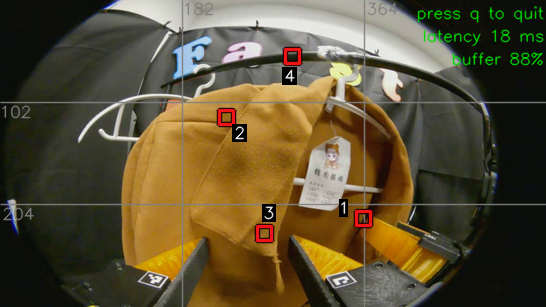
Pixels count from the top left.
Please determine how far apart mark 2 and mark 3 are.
0.091 m
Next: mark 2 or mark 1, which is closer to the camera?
mark 2
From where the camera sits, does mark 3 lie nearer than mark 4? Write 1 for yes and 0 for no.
1
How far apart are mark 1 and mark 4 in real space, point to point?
0.233 m
